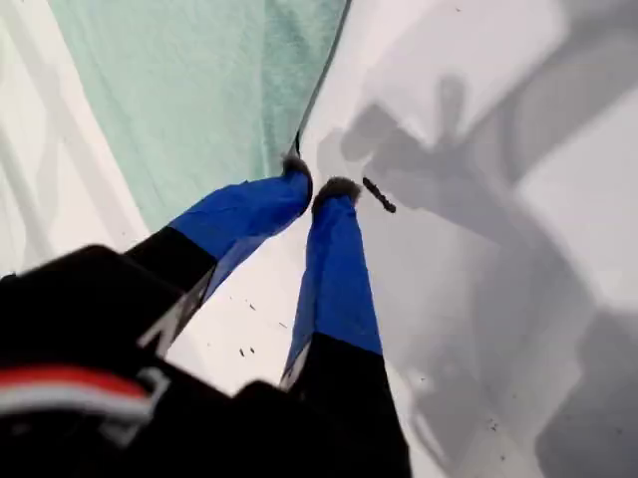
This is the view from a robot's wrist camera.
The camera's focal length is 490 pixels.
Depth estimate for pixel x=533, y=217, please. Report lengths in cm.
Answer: 13.0
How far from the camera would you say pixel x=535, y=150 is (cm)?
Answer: 12.2
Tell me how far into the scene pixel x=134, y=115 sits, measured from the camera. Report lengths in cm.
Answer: 24.5
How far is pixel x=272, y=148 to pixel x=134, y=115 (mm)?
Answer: 100
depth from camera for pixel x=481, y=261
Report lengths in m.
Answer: 0.146
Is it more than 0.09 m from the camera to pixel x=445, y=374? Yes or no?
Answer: yes
